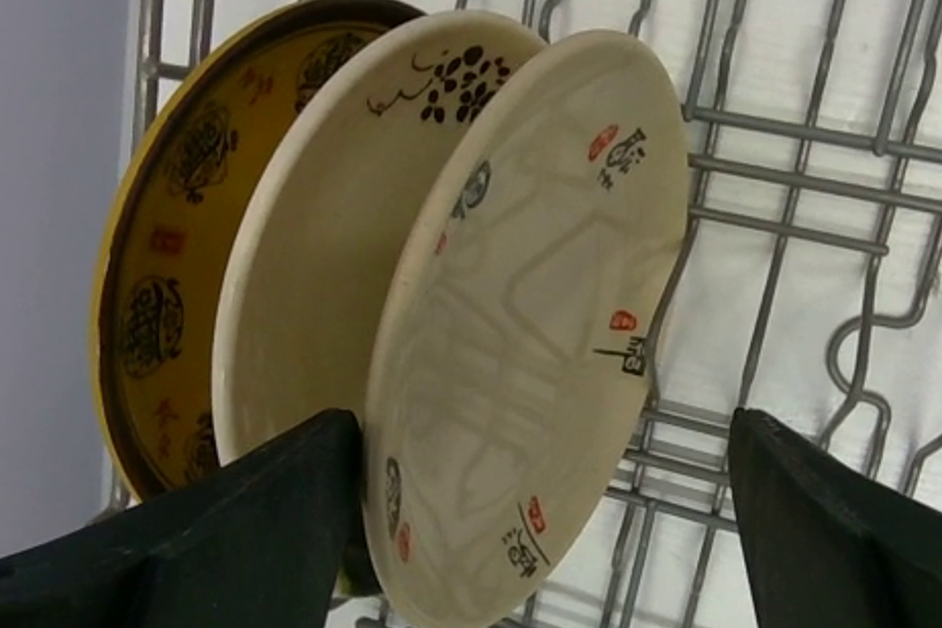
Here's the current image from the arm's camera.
Prompt: If someone looks at this photo as it is, which side, right or left, should they search for the rack at (940, 49)?
Response: right

Prompt: Nudging the rack at (940, 49) so it sits further from the image's vertical centre line means moving it which way, right or left?
Response: right

